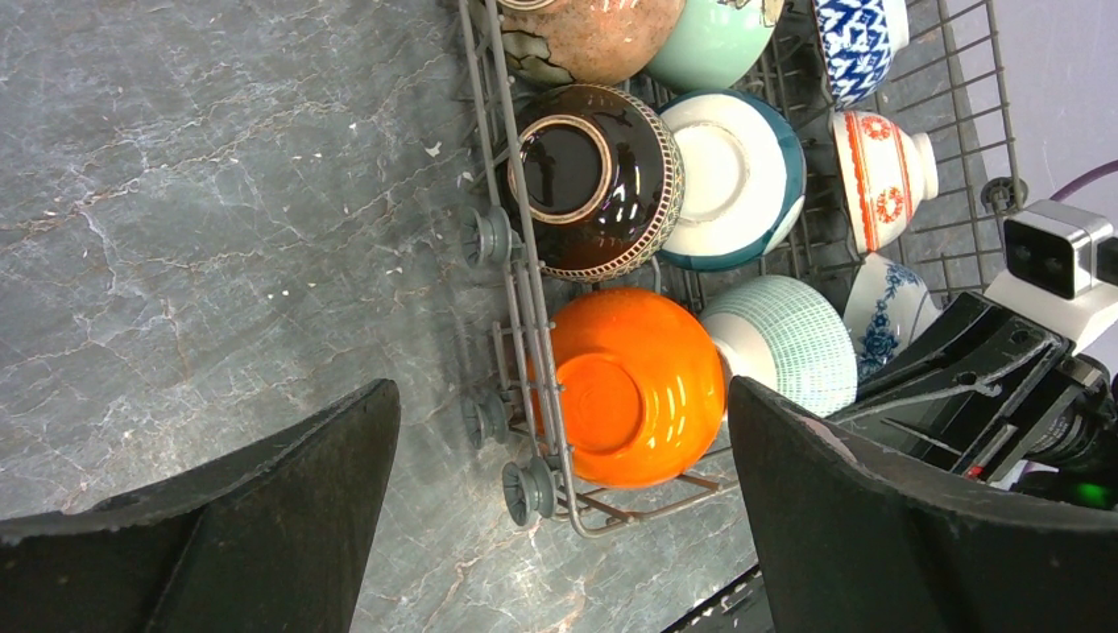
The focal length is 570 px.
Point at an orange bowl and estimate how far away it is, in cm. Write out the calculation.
Location: (638, 365)
Edge pixels: (627, 288), (656, 483)
Apparent size = √((656 − 627)² + (483 − 288)²) = 197 px
Real size ≈ 10.6 cm
Distance = focal length × real size ÷ apparent size = 570 × 10.6 ÷ 197 = 30.7 cm
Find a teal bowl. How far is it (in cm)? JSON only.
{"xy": [708, 56], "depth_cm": 32.2}
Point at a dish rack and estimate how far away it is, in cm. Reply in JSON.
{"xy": [941, 82], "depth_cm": 59.4}
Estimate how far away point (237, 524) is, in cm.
7.6
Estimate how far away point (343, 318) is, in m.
0.311
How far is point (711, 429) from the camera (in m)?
0.306
